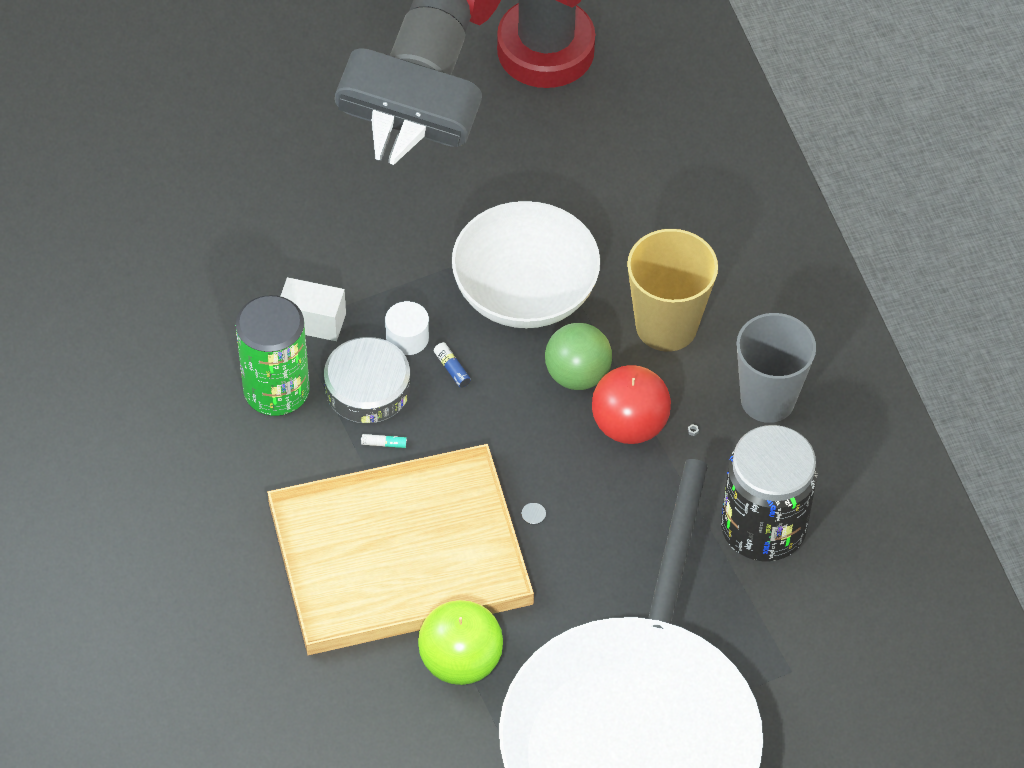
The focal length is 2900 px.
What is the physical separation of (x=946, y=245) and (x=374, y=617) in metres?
1.544

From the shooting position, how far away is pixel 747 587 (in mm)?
2778

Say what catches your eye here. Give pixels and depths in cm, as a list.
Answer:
- jar [769,493]: 269.1 cm
- battery [452,365]: 289.7 cm

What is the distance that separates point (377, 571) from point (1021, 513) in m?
1.299

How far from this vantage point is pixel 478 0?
2.921 meters

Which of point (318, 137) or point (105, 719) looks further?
point (318, 137)

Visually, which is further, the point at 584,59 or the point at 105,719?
the point at 584,59

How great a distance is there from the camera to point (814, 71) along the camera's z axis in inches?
165.86

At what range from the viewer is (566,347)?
2852 millimetres

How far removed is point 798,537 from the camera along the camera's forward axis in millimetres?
2773

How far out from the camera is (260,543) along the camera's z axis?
2.798 m

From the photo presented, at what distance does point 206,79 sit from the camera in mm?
3114

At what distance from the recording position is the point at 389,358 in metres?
2.875

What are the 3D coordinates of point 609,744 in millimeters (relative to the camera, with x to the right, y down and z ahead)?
(90, 333, 2679)

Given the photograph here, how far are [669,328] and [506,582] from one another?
313 millimetres

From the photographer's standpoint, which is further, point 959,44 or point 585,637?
point 959,44

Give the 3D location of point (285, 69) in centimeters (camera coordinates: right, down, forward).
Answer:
(-24.4, -33.8, 312.3)

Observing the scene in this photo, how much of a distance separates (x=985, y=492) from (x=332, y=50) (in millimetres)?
1178
